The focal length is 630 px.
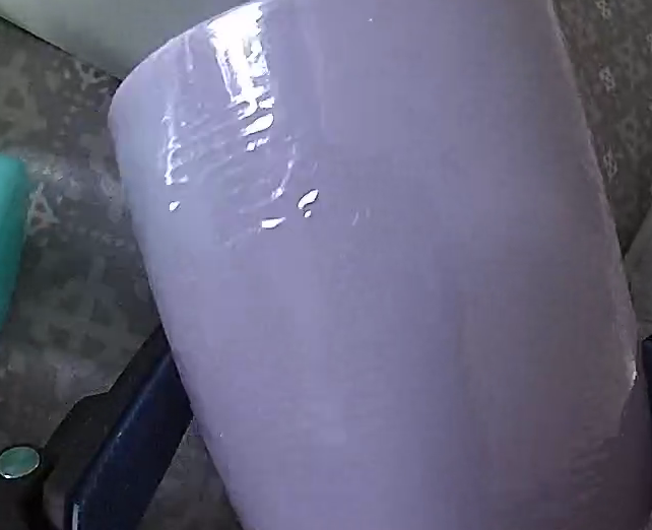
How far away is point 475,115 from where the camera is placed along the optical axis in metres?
0.07

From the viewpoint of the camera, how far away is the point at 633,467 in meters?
0.09

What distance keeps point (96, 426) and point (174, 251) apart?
29mm

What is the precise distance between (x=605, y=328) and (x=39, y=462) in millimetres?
82

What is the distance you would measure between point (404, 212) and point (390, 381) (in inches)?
0.81

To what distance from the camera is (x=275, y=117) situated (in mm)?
74

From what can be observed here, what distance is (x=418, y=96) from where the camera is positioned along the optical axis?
7.3 centimetres

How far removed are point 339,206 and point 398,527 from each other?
0.04m

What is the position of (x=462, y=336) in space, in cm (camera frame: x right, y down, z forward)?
(1.6, 0.9, 7.5)

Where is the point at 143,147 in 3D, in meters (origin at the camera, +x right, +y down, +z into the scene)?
(-0.027, -0.016, 0.087)

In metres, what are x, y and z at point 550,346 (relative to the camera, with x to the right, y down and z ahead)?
(0.029, 0.011, 0.078)

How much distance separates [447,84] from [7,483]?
0.08 metres

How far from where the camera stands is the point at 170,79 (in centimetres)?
8.1

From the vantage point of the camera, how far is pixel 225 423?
0.292ft

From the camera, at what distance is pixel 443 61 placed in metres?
0.07

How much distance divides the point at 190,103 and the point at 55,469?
5.4 cm

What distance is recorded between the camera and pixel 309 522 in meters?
0.08

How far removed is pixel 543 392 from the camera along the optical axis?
7.7 centimetres
